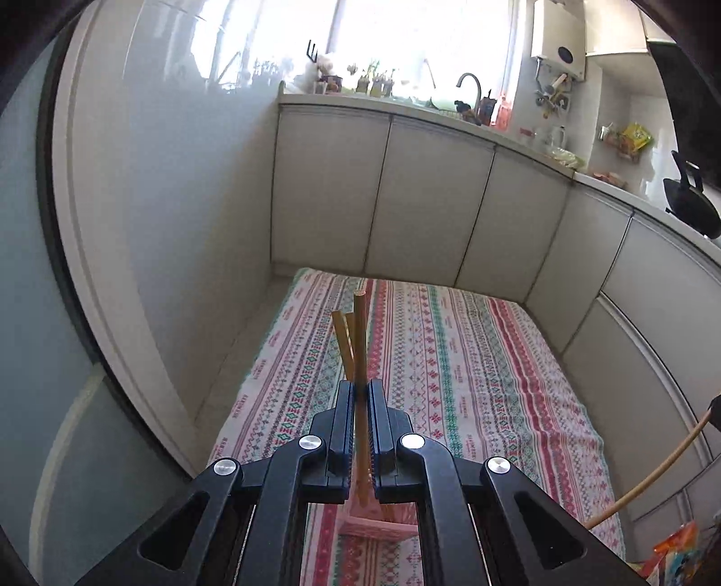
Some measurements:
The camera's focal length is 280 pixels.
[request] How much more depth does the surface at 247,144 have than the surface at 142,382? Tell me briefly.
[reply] Something like 39.4 centimetres.
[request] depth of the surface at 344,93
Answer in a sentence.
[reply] I'd estimate 114.6 centimetres.
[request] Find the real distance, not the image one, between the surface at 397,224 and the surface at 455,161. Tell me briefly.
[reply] Looks like 33.9 centimetres.
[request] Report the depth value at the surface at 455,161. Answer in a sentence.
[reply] That's 86.2 centimetres.
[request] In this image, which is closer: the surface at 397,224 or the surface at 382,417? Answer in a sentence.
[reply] The surface at 382,417 is nearer.
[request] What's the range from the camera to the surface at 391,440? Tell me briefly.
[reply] Around 7.8 centimetres.
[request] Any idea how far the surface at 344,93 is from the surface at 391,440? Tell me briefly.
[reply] Around 164.4 centimetres, point to point.
